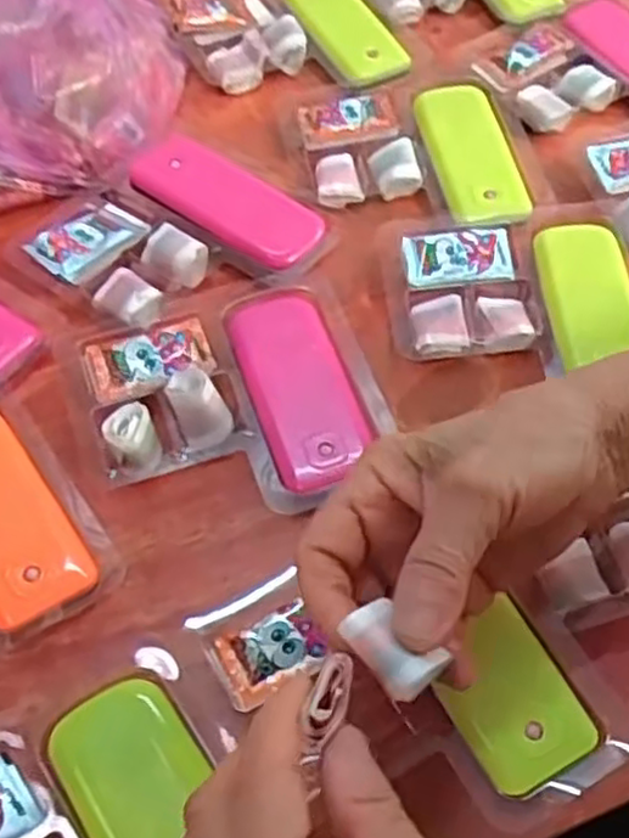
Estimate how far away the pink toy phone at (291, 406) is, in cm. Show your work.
Edges: (263, 296), (338, 482)
Real size across the line of sight ≈ 9.1 cm
Size in pixels = √((338 − 263)² + (482 − 296)²) = 201 px
Focal length ≈ 830 px
Depth = focal length × real size / size in pixels = 830 × 9.1 / 201 = 37.6 cm
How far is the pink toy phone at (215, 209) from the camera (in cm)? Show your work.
Edges: (139, 154), (311, 260)
Real size across the line of sight ≈ 10.4 cm
Size in pixels = √((311 − 139)² + (260 − 154)²) = 202 px
Depth = focal length × real size / size in pixels = 830 × 10.4 / 202 = 42.7 cm
